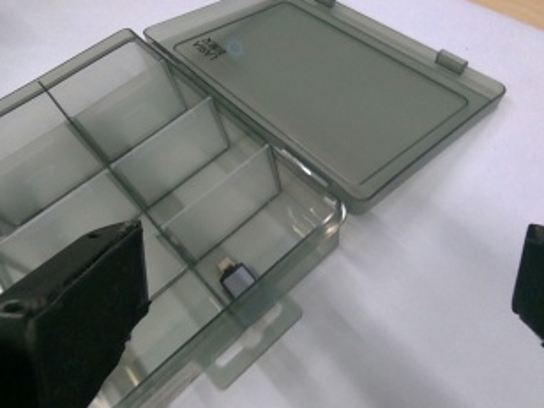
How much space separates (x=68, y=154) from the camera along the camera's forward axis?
8.89 inches

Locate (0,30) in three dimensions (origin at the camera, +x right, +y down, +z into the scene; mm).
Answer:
(-244, -156, 356)

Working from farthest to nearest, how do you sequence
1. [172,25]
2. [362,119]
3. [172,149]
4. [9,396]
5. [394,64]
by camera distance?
[172,25] → [394,64] → [362,119] → [172,149] → [9,396]

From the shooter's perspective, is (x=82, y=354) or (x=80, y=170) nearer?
(x=82, y=354)

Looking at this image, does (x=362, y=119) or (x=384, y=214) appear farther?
(x=362, y=119)

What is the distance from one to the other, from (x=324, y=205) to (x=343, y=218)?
0.129 ft

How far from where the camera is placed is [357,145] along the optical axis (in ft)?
0.730

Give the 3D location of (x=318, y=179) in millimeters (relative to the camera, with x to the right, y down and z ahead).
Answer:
(22, -11, 174)

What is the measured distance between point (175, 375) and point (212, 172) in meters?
0.122

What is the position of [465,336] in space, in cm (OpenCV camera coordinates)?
(8.6, 5.9, 16.5)

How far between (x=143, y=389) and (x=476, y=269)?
154 millimetres

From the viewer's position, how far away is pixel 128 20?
33.6 cm

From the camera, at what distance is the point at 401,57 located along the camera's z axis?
25.5cm

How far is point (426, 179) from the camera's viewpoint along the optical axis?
0.687ft

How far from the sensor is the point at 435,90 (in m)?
0.236

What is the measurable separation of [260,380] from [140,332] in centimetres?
6.4

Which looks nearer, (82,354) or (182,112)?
(82,354)

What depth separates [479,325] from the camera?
0.167 m

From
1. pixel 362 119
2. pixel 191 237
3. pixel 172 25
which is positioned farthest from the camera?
pixel 172 25

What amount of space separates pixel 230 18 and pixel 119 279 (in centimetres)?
26.8

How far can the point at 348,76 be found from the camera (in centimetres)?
25.4

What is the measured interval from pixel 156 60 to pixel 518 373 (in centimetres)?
26.1

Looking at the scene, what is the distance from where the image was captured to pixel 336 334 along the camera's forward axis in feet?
0.575
